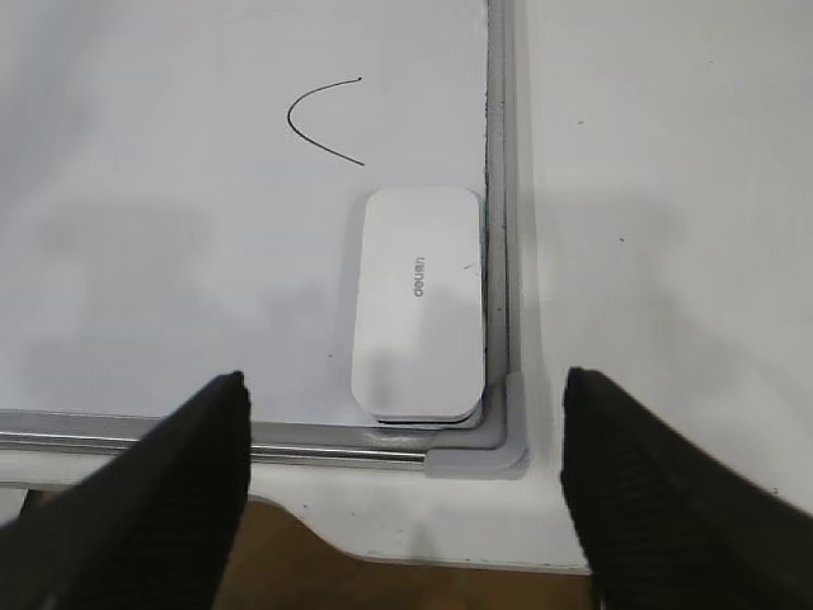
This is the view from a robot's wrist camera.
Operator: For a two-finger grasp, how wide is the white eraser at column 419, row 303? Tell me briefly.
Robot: Width-wise, the white eraser at column 419, row 303 comes in at 5.8 cm.
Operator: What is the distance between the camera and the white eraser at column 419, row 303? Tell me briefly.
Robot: The white eraser at column 419, row 303 has a depth from the camera of 28.8 cm.
